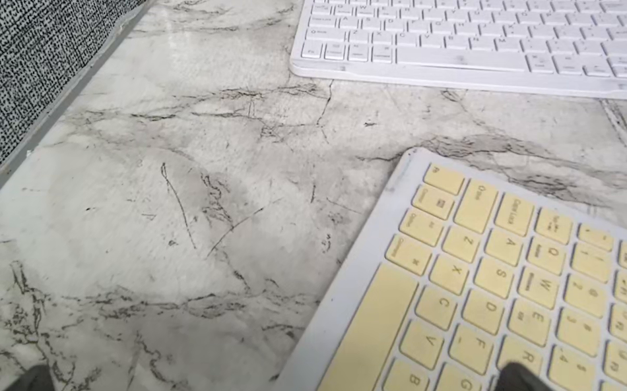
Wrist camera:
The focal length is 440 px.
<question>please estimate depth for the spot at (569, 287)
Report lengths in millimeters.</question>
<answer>214</answer>
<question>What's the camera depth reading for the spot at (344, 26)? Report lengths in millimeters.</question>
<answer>338</answer>
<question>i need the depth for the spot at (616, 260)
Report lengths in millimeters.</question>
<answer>223</answer>
